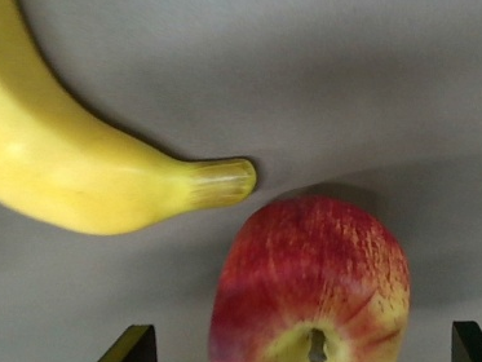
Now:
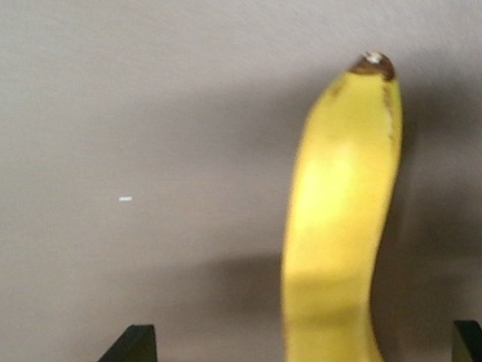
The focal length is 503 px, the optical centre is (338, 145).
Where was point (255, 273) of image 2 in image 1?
out of view
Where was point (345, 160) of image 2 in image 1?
out of view
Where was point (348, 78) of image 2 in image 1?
out of view
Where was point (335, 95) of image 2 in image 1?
out of view
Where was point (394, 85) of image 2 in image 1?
out of view
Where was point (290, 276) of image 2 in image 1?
out of view
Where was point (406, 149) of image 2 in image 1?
out of view
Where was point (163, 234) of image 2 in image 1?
out of view
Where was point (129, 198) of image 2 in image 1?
out of view
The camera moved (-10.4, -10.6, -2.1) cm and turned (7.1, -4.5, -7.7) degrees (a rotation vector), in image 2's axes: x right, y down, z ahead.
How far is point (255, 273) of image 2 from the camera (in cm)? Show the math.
In image 1: out of view, so can't triangulate
Depth ≈ 21.2 cm
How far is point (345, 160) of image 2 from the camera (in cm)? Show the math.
In image 1: out of view, so can't triangulate
Depth ≈ 16.3 cm
